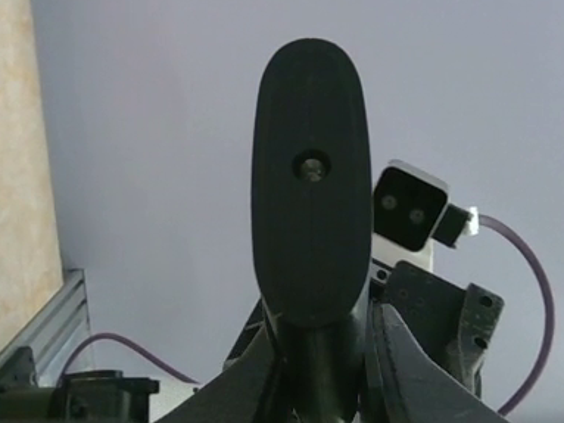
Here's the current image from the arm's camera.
Question: What's the range from the camera to the point at (443, 114)?
Answer: It's 851 mm away.

Question: Checking: how far is the point at (80, 77) from my camera right now?
Answer: The point at (80, 77) sits about 844 mm away.

Question: How far is the point at (189, 416) from me, looking through this camera?
Answer: It's about 85 mm away.

Question: What's the depth of the point at (125, 12) in this frame?
Answer: Roughly 824 mm from the viewpoint.

Question: Depth check: which is nearer the camera, the point at (454, 49) or the point at (259, 358)?
Answer: The point at (259, 358) is in front.

Question: What depth does the camera see the point at (164, 288) at?
Answer: About 915 mm.

Question: Estimate the true distance between the point at (125, 12) and the point at (189, 416).
Answer: 810 mm

